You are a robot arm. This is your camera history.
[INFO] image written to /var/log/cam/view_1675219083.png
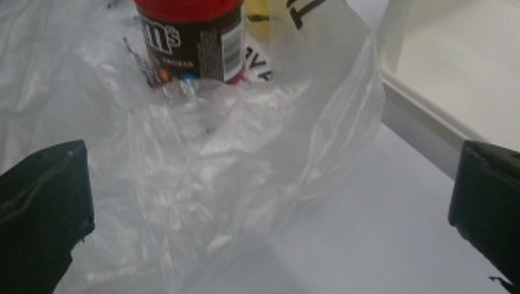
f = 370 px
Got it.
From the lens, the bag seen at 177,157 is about 17.1 centimeters away.
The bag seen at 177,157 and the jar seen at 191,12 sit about 7.7 centimeters from each other.
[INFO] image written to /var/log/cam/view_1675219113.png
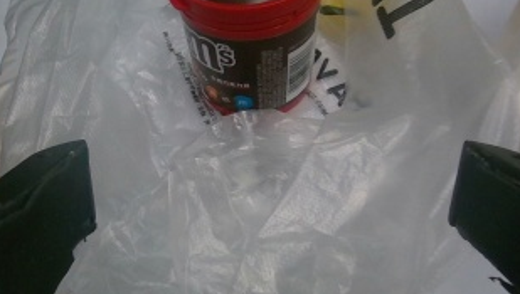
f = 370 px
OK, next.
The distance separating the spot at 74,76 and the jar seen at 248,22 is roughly 8.0 centimeters.
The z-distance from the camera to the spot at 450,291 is 15.1 centimeters.
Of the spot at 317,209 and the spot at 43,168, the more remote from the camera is the spot at 317,209.
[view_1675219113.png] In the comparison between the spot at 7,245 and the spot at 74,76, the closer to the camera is the spot at 7,245.
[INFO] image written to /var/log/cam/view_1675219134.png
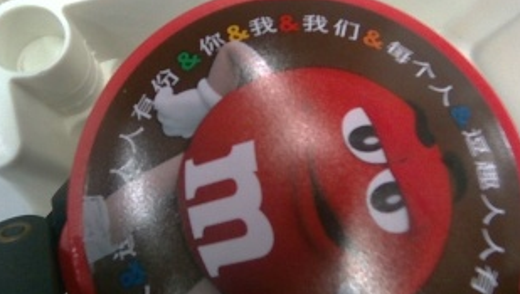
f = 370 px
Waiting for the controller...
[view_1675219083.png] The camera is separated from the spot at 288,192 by 14.5 centimeters.
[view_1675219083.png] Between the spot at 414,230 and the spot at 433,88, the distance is 10.7 centimeters.
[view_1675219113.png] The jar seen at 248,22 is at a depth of 13.9 centimeters.
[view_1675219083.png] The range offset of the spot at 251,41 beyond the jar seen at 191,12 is 8.6 centimeters.
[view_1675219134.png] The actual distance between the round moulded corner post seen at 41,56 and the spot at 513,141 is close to 9.5 centimeters.
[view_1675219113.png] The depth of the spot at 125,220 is 13.9 centimeters.
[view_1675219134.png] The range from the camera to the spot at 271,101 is 6.8 centimeters.
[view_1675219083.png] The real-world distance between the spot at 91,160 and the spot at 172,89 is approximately 5.5 centimeters.
